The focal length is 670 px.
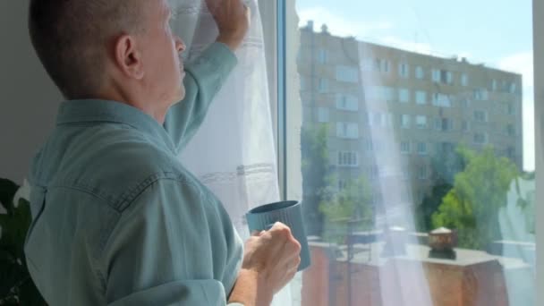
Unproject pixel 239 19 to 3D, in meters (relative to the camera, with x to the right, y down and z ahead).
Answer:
(-0.06, -0.23, 1.16)

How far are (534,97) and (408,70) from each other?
0.25m

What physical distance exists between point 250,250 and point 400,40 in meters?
0.55

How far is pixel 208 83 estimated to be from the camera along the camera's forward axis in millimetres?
1158

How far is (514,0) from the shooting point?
43.9 inches

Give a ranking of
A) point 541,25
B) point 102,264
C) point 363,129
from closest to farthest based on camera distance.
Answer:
point 102,264 → point 541,25 → point 363,129

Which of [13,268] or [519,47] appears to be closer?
[519,47]

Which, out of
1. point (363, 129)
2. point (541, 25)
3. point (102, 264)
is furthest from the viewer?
point (363, 129)

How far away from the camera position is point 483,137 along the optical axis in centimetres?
116

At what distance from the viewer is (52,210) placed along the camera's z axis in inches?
31.7

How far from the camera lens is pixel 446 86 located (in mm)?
1194

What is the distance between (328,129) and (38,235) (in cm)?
70

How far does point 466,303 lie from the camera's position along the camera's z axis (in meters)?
1.21

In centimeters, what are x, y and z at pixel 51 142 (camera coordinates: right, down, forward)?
(-30, -1, 92)

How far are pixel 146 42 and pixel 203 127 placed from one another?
1.18 feet

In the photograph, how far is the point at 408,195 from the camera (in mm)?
1264

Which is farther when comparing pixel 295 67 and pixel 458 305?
pixel 295 67

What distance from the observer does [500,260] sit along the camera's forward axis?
1.16 m

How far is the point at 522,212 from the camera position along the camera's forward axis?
3.67ft

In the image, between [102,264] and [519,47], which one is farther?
[519,47]

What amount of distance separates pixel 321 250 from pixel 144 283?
0.76m

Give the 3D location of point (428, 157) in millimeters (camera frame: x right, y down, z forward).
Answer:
(287, 9, 1236)

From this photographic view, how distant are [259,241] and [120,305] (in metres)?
0.28
